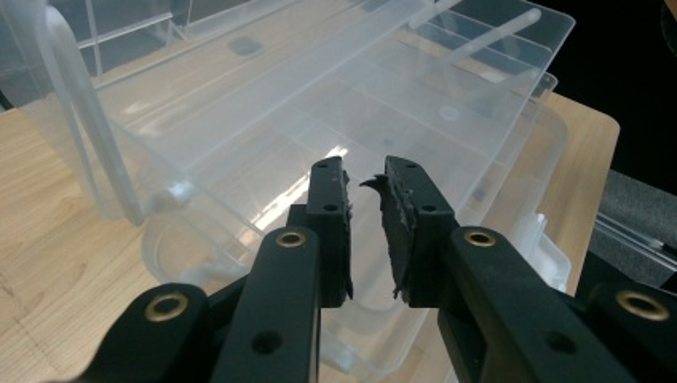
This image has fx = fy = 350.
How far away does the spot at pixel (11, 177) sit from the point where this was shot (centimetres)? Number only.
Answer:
33.9
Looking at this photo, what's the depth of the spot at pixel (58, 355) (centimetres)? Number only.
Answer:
24.7
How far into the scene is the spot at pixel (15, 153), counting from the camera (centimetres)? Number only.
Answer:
35.8
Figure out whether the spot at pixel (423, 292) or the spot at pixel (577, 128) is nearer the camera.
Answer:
spot at pixel (423, 292)
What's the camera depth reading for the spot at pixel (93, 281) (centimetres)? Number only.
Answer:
28.3
